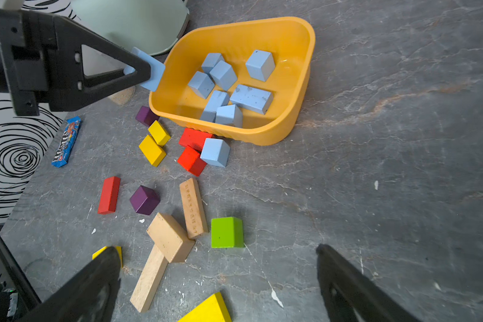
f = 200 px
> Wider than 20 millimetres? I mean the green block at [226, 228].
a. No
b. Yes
b
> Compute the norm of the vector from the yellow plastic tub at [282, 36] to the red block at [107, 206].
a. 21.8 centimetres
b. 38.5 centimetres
b
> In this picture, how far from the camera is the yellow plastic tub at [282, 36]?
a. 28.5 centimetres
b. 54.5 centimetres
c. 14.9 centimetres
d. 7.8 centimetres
a
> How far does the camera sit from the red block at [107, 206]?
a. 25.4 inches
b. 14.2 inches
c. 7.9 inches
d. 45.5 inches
b
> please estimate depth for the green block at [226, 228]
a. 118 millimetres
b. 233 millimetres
b
